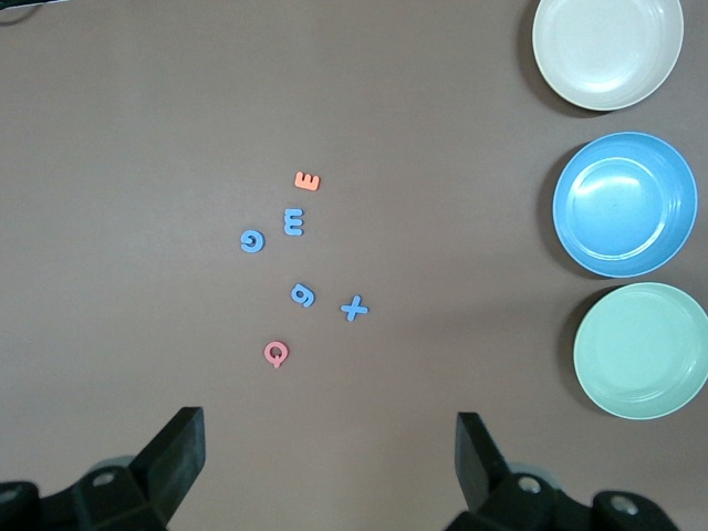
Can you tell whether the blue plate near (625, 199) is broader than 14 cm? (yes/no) yes
